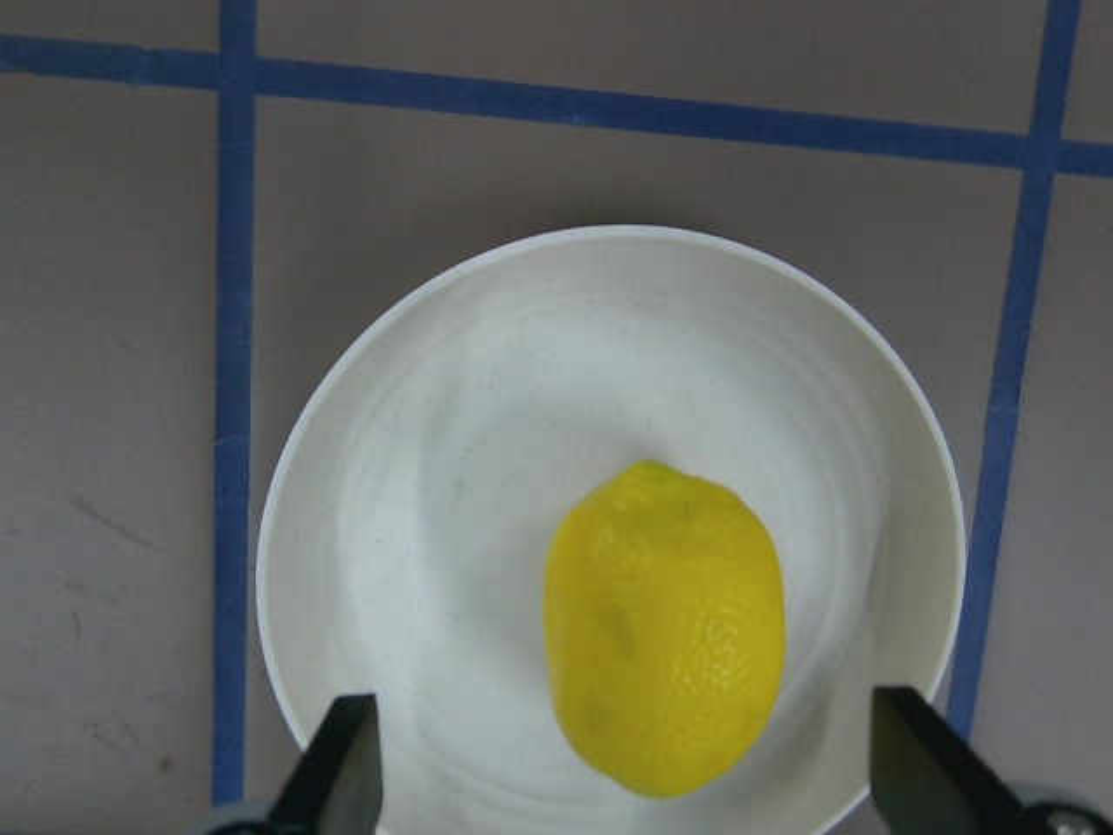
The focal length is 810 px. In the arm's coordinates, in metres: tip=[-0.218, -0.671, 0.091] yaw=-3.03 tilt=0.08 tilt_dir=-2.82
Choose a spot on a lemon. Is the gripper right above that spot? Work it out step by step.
Lemon: pixel (663, 573)
Where the gripper would land: (602, 653)
Offset right in the picture ≈ 0.014 m
Offset up in the picture ≈ 0.019 m
Picture right, in the arm's axes = (cos(yaw), sin(yaw)) = (cos(-3.03), sin(-3.03)) = (-0.994, -0.111)
Picture up, in the arm's axes = (-sin(yaw), cos(yaw)) = (0.111, -0.994)
Move = offset right × picture right + offset up × picture up = 0.014 × (-0.994, -0.111) + 0.019 × (0.111, -0.994) = (-0.012, -0.020) m
Goal = tip + move = (-0.218, -0.671) + (-0.012, -0.020) = (-0.230, -0.691) m
Length of the move = √((-0.012)² + (-0.020)²) = 0.023 m
Lined up (within 0.02 m)? 0.023 ≥ 0.02, so no
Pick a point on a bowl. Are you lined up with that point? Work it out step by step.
Bowl: pixel (574, 355)
Where the gripper would land: (602, 653)
Offset right in the picture ≈ 0.000 m
Offset up in the picture ≈ 0.068 m
Picture right, in the arm's axes = (cos(yaw), sin(yaw)) = (cos(-3.03), sin(-3.03)) = (-0.994, -0.111)
Picture up, in the arm's axes = (-sin(yaw), cos(yaw)) = (0.111, -0.994)
Move = offset right × picture right + offset up × picture up = 0.000 × (-0.994, -0.111) + 0.068 × (0.111, -0.994) = (0.008, -0.068) m
Goal = tip + move = (-0.218, -0.671) + (0.008, -0.068) = (-0.210, -0.739) m
Length of the move = √(0.008² + (-0.068)²) = 0.068 m
Lined up (within 0.02 m)? 0.068 ≥ 0.02, so no
